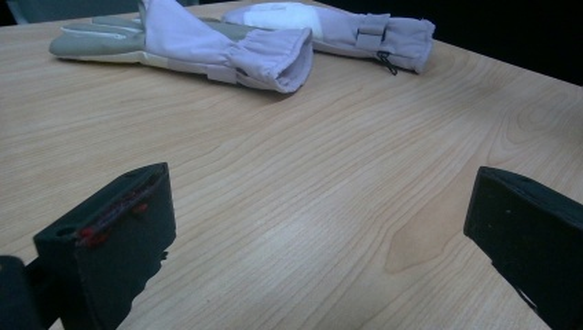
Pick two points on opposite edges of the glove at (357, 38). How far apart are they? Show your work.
Real span ≈ 24.0 cm
Opposite edges: (223, 18), (431, 50)
Span in the image = √((431 - 223)² + (50 - 18)²) = 210 px
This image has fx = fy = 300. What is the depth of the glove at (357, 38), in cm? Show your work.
Depth = focal length · real span / span in the image = 300 · 24.0 / 210 = 34.3 cm
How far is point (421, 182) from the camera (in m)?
0.192
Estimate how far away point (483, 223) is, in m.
0.081
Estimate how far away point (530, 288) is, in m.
0.069
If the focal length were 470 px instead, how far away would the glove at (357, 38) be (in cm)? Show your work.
Depth = focal length · real span / span in the image = 470 · 24.0 / 210 = 53.7 cm
